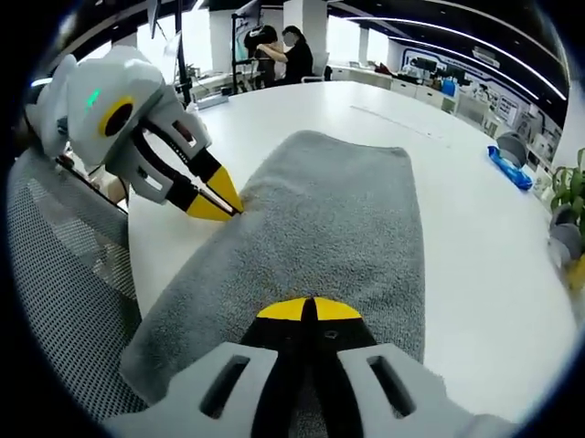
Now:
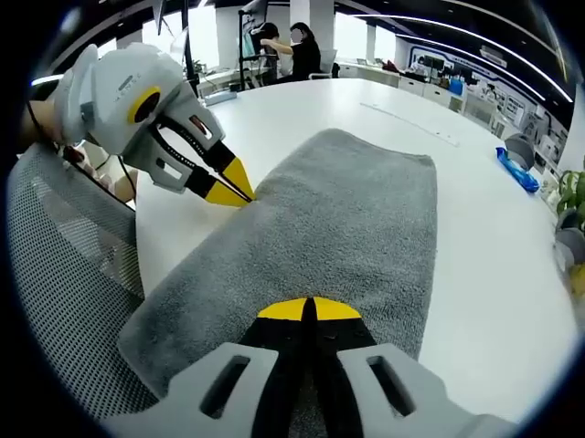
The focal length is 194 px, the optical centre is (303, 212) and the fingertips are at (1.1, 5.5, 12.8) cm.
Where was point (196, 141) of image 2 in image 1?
[180, 149]
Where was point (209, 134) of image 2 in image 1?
[194, 141]
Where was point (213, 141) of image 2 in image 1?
[197, 149]
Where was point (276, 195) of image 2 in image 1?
[260, 200]
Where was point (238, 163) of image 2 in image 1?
[223, 172]
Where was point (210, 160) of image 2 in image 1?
[195, 168]
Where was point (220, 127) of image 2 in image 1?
[206, 133]
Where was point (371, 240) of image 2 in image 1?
[360, 235]
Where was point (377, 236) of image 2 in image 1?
[365, 230]
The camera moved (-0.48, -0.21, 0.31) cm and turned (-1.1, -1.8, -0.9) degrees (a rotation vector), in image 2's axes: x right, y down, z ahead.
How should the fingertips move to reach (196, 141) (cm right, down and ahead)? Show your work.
Same point in image 1: (180, 149)
Lens distortion: too large to triangulate
Depth by eye ≈ 13.9 cm
Right of the camera ≈ -9.1 cm
Down from the camera ≈ -6.1 cm
From the fingertips = (right, down, depth) − fingertips = (-9.1, -6.1, 13.9) − (1.1, 5.5, 12.8) = (-10.2, -11.6, 1.1) cm
If I closed now, would that point be between the fingertips? no
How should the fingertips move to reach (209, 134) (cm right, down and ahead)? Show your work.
Same point in image 1: (194, 141)
Lens distortion: too large to triangulate
Depth by eye ≈ 14.8 cm
Right of the camera ≈ -8.4 cm
Down from the camera ≈ -7.0 cm
From the fingertips = (right, down, depth) − fingertips = (-8.4, -7.0, 14.8) − (1.1, 5.5, 12.8) = (-9.5, -12.5, 2.0) cm
If I closed now, would that point be between the fingertips? no
